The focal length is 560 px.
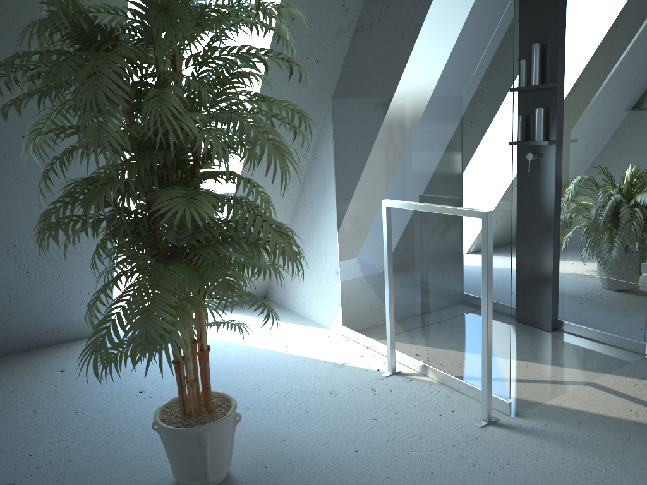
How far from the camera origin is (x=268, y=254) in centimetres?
162

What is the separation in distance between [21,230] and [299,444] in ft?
5.59

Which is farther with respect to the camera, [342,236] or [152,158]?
[342,236]

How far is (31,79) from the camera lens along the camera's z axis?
1.76m

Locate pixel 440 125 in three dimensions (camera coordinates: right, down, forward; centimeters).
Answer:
(50, -50, 239)

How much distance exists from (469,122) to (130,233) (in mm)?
1379

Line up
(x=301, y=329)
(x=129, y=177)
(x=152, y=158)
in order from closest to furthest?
(x=129, y=177) → (x=152, y=158) → (x=301, y=329)

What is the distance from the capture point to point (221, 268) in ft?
5.48

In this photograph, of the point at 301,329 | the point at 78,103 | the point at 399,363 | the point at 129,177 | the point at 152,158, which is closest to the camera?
the point at 78,103

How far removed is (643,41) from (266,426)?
243cm

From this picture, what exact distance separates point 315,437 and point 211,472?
47 cm

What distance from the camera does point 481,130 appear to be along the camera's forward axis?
7.24 feet

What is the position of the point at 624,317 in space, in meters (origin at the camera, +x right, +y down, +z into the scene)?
(1.55, 0.38, 2.88)

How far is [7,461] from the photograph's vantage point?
2.16 metres

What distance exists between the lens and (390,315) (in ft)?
8.81

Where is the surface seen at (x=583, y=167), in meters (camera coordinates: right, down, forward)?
(1.37, -0.39, 2.95)

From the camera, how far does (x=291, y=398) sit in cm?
255

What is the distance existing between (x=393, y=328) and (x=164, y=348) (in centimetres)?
150

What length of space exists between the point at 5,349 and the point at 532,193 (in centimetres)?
316

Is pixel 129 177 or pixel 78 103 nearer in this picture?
pixel 78 103

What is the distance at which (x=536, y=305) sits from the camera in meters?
3.26

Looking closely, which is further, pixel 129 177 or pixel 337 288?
pixel 337 288

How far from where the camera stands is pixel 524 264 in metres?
3.29
